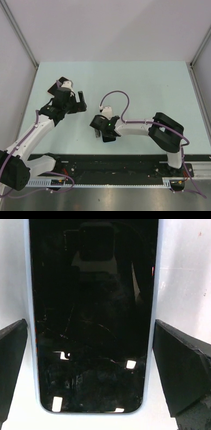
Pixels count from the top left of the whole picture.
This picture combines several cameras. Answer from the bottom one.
Find the left/right offset of the light blue case at x=28, y=278 relative to the tips of the gripper. In centimetres, please. Return JSON. Positive means right.

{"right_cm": -3.7}

Find the left/right offset of the phone at x=93, y=291 relative to the tips of the gripper. In centimetres, please. Return JSON. Count right as positive.

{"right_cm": 0.3}

